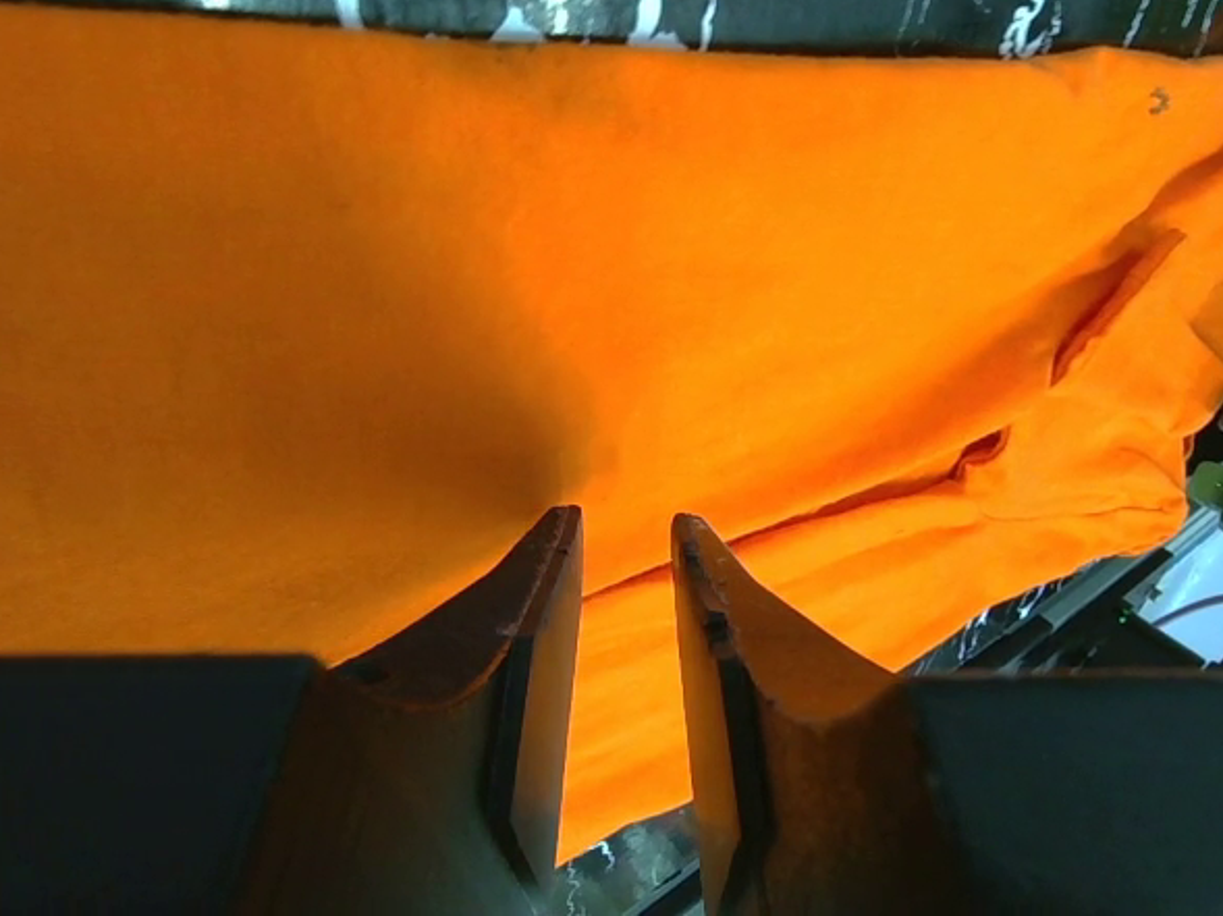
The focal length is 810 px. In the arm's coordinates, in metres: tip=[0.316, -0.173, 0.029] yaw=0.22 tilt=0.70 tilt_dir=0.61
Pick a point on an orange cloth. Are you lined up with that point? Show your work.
Orange cloth: at (331, 304)
Spot straight below the gripper: (594, 501)
Offset right in the picture ≈ -0.040 m
Offset up in the picture ≈ 0.054 m
Picture right, in the arm's axes = (cos(yaw), sin(yaw)) = (cos(0.22), sin(0.22)) = (0.976, 0.218)
Picture up, in the arm's axes = (-sin(yaw), cos(yaw)) = (-0.218, 0.976)
Move = offset right × picture right + offset up × picture up = -0.040 × (0.976, 0.218) + 0.054 × (-0.218, 0.976) = (-0.051, 0.044) m
Target = tip + move = (0.316, -0.173) + (-0.051, 0.044) = (0.265, -0.129) m
Distance to move = √((-0.051)² + 0.044²) = 0.067 m
Lined up (within 0.02 m)? 0.067 ≥ 0.02, so no
